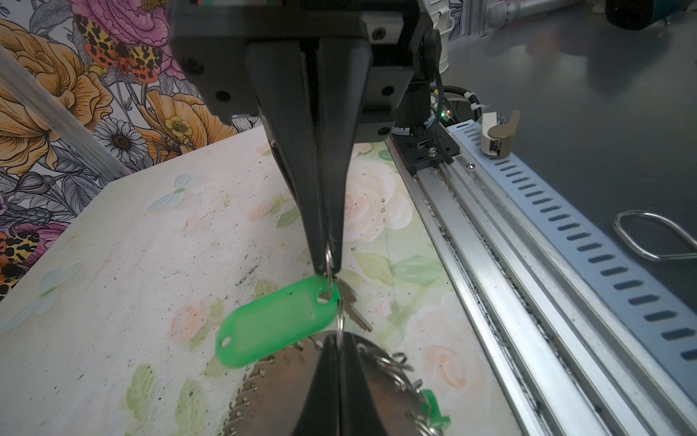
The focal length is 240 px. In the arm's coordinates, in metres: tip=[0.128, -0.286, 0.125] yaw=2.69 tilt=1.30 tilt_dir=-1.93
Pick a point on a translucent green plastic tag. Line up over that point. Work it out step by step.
Translucent green plastic tag: at (276, 320)
Spot straight below the gripper: (391, 412)
Gap right in the image ~ -0.018 m
Gap up in the image ~ 0.007 m
Image right, in the arm's axes = (cos(yaw), sin(yaw)) = (cos(2.69), sin(2.69)) = (-0.900, 0.436)
Image up, in the arm's axes = (-sin(yaw), cos(yaw)) = (-0.436, -0.900)
Move = gap right * image right + gap up * image up = -0.018 * (-0.900, 0.436) + 0.007 * (-0.436, -0.900) = (0.013, -0.014) m
Target = tip + move = (0.128, -0.286) + (0.013, -0.014) = (0.141, -0.300) m
Distance to move = sqrt(0.013**2 + (-0.014)**2) = 0.019 m
Lined up already (within 0.02 m)? 0.019 < 0.02, so yes
